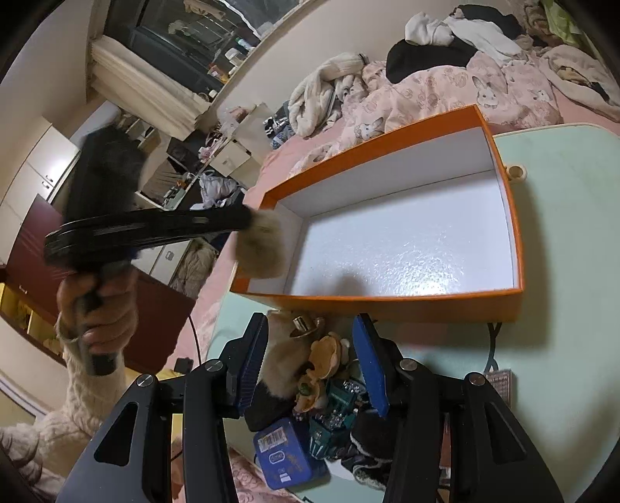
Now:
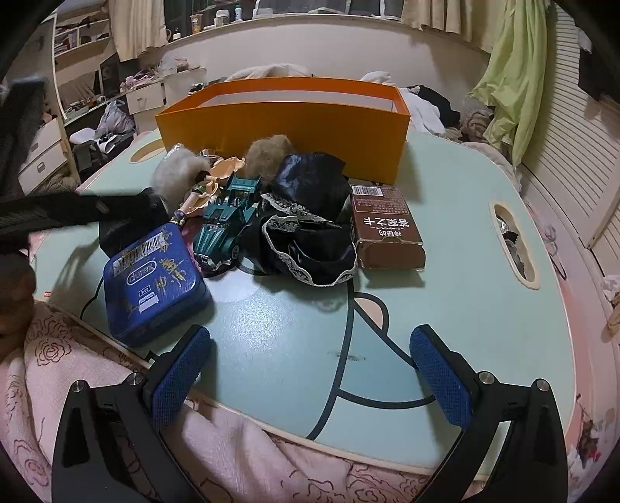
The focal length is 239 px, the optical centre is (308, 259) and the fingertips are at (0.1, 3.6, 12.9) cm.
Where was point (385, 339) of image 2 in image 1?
out of view
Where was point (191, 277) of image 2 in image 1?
[307, 471]
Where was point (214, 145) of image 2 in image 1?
[307, 310]
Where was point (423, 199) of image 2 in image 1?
[554, 337]
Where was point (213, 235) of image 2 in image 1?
[318, 447]
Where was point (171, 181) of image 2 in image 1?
[280, 384]
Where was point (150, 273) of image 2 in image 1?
[282, 460]
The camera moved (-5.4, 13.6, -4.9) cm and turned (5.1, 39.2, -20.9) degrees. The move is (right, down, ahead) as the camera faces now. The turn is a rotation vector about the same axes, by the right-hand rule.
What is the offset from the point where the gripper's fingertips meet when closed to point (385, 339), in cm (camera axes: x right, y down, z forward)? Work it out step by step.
Same point in image 1: out of view, so can't triangulate
Estimated depth ≈ 11.0 cm
Right of the camera ≈ 3.8 cm
Down from the camera ≈ 3.9 cm
Offset = (right, down, depth) − fingertips = (3.8, 3.9, 11.0) − (0.1, 3.6, 12.9) = (3.7, 0.3, -1.9) cm
Would closing now pinch that exact spot? maybe
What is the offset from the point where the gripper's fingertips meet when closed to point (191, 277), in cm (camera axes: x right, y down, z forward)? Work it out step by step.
Same point in image 1: (307, 471)
Lens distortion: too large to triangulate
Estimated depth ≈ 11.0 cm
Right of the camera ≈ -5.9 cm
Down from the camera ≈ 0.9 cm
Offset = (right, down, depth) − fingertips = (-5.9, 0.9, 11.0) − (0.1, 3.6, 12.9) = (-6.0, -2.7, -1.9) cm
Would closing now pinch that exact spot? no
